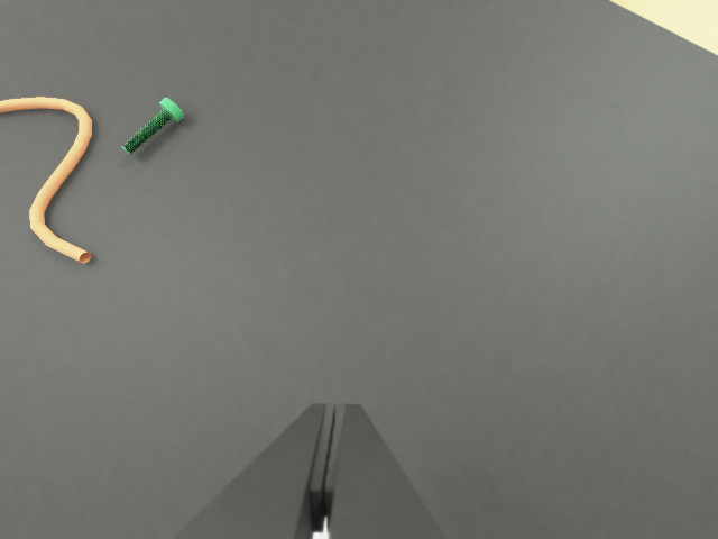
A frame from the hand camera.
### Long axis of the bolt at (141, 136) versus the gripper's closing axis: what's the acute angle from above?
about 50 degrees

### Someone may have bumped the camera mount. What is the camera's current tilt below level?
about 71 degrees

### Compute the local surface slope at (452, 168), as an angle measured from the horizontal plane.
about 0 degrees

